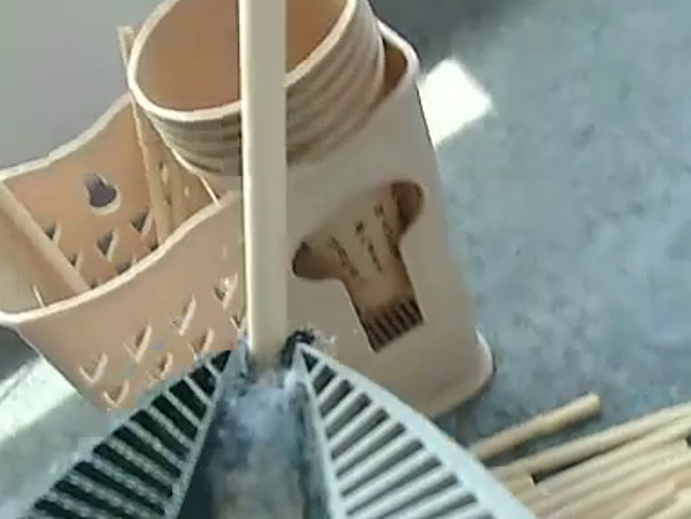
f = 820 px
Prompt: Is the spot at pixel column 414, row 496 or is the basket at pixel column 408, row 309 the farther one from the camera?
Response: basket at pixel column 408, row 309

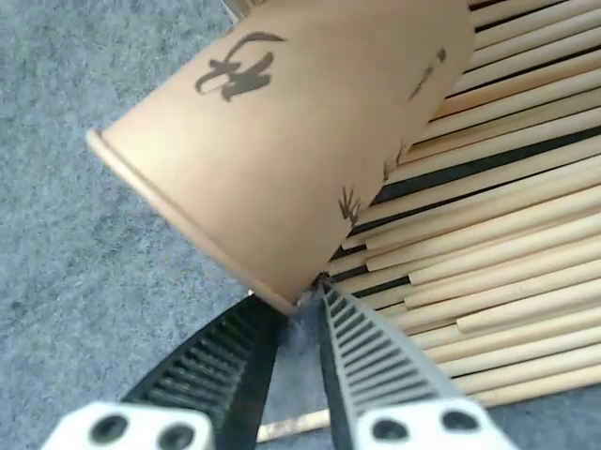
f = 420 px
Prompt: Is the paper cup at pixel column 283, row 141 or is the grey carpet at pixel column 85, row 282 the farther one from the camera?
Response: grey carpet

